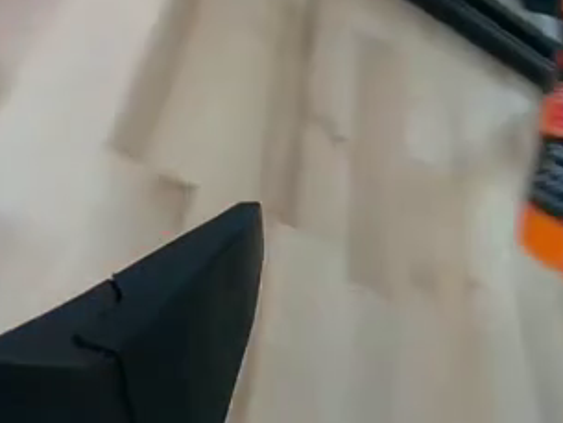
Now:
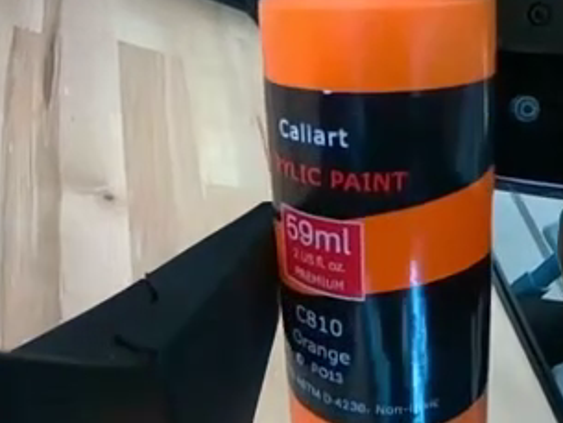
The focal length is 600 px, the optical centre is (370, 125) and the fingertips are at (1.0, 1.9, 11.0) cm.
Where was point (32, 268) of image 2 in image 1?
[280, 175]
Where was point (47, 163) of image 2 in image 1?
[298, 103]
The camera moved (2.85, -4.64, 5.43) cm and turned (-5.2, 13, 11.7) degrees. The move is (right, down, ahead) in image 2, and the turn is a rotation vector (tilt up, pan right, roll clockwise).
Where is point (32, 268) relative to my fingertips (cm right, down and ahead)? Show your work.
Match in image 1: (280, 175)
Lens distortion: small
Corrected for the turn = (280, 175) rotated by (5.2, -13, -11.7) degrees = (142, 155)
Parallax in y = 155 - 268 = -113 px
Pixels from centre = 155 - 125 = 30 px
Depth = (focal length · move down - pixels from centre · move ahead) / parallax = (600 · (-4.64) - 30 · 5.43) / (-113) = (-2784 - 162.9) / (-113) = -2946.9 / (-113) = 26.1 cm
Right of the camera ≈ -14.9 cm
Down from the camera ≈ 6.3 cm
Offset = (right, down, depth) - fingertips = (-14.9, 6.3, 26.1) - (1.0, 1.9, 11.0) = (-15.9, 4.4, 15.1) cm
Between the fingers? no
